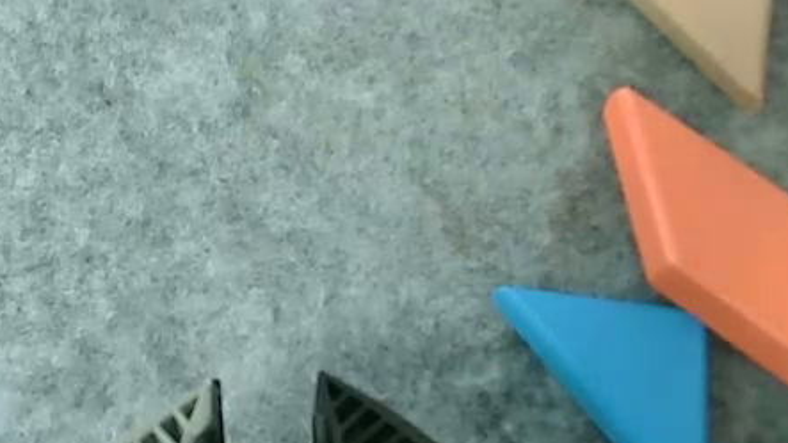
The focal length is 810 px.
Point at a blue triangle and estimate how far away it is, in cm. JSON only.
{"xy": [632, 372], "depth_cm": 12.1}
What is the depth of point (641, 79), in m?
0.133
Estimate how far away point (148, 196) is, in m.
0.140
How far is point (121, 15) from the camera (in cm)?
14.5
